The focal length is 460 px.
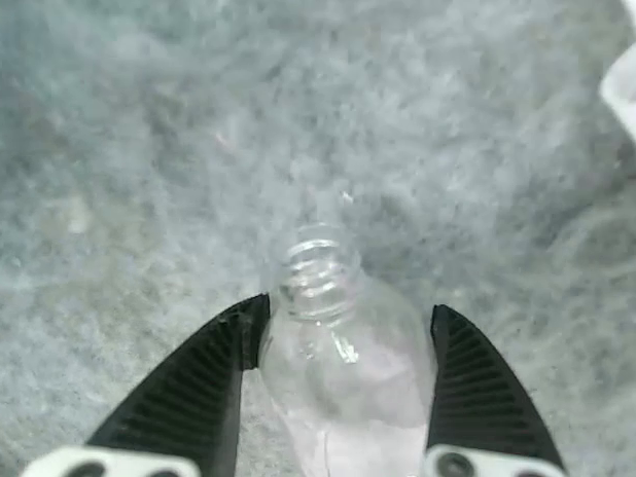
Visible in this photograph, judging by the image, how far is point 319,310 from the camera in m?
0.120

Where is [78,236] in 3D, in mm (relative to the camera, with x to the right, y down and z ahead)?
(-66, 0, 129)

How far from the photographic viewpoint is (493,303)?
0.426 ft

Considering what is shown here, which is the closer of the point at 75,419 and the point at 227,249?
the point at 227,249

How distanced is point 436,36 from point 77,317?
127 millimetres

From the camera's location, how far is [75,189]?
0.122 m

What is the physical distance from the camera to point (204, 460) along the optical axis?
79 millimetres

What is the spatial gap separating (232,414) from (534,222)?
8.6 cm

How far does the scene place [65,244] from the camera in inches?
5.14

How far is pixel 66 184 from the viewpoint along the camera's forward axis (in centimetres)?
12.1

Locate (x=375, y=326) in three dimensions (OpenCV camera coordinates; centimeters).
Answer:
(1.5, 2.3, 12.0)

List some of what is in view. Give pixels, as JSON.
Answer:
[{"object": "clear bottle", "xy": [341, 372]}]

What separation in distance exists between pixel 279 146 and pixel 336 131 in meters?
0.014

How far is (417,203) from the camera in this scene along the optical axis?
4.61 inches

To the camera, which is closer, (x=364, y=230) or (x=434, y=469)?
(x=434, y=469)

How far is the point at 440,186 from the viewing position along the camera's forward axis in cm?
11.5

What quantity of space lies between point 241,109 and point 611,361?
0.127m

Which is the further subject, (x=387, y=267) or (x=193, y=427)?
(x=387, y=267)
